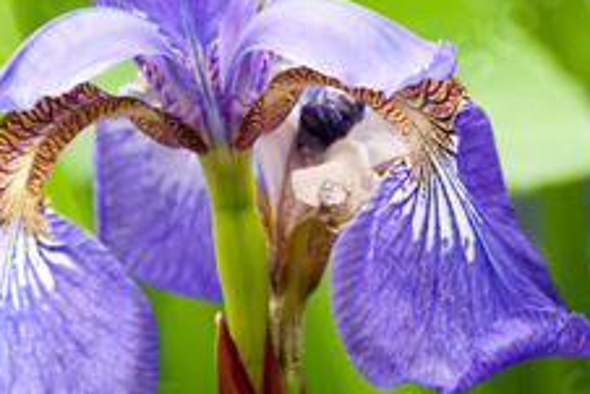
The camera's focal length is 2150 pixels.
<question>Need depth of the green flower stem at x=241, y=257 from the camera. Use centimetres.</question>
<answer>24.5 cm.</answer>
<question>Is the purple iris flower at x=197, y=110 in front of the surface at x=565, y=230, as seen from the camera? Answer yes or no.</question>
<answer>Yes.</answer>
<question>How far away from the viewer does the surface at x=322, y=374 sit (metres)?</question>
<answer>0.346 m.</answer>
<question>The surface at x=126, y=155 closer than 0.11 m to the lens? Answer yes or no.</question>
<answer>No.</answer>
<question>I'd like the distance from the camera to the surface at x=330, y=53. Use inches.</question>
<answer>9.3 in.</answer>
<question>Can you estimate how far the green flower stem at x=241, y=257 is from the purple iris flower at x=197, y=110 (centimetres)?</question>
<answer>1.9 cm.</answer>
